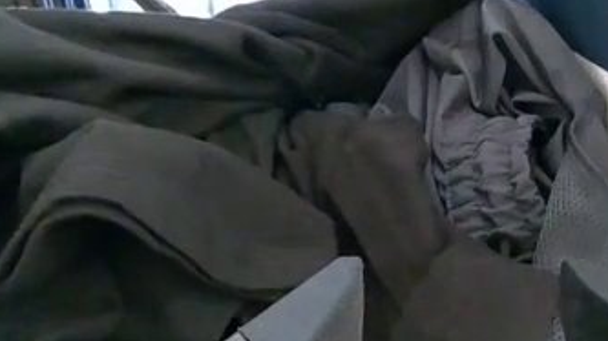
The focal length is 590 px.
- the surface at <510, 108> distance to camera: 26 cm
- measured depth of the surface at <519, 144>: 24 cm
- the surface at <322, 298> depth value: 9 cm
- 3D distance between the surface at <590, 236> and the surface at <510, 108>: 7 cm
